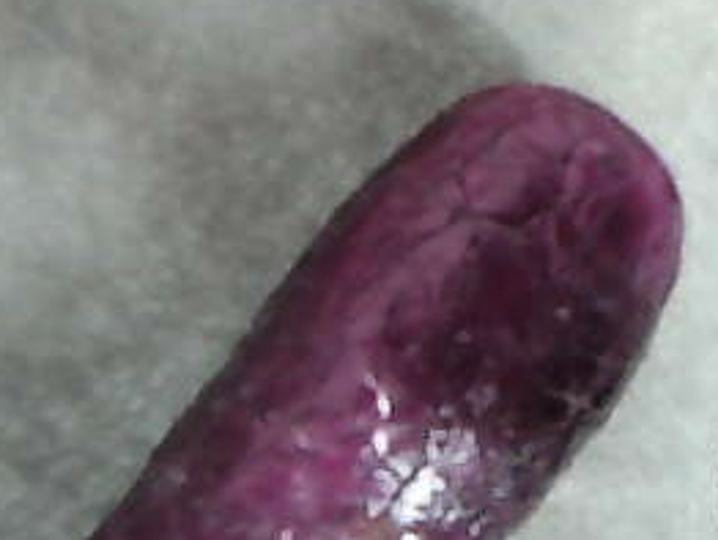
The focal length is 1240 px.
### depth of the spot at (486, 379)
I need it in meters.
Roughly 0.138 m.

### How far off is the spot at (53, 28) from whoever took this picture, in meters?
About 0.162 m.

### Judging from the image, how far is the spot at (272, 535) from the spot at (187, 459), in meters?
They're about 0.013 m apart.

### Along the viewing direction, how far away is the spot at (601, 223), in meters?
Its depth is about 0.140 m.

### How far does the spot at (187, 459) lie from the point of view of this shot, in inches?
Maybe 5.6 in.

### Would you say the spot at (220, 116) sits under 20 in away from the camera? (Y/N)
Y

